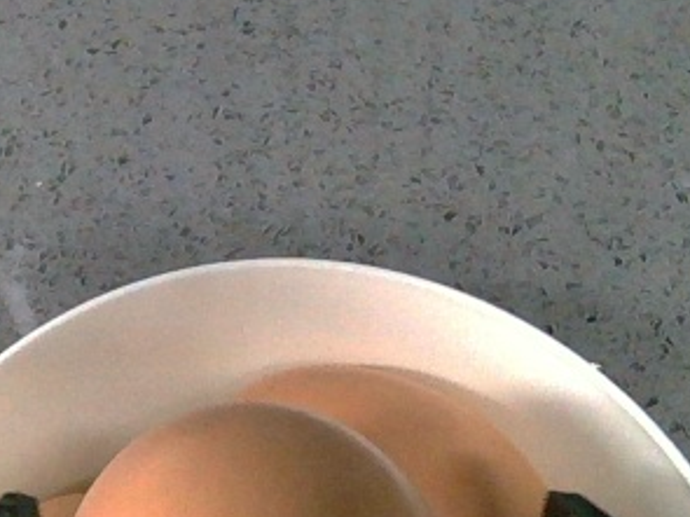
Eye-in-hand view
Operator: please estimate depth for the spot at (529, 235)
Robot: about 20.3 centimetres
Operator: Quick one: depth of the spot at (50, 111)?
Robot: about 22.8 centimetres
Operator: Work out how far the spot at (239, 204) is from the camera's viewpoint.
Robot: about 20.8 centimetres
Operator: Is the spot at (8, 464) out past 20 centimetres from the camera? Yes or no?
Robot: no
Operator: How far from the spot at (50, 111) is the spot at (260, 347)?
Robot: about 11.9 centimetres
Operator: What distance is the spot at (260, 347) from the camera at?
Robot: about 13.9 centimetres
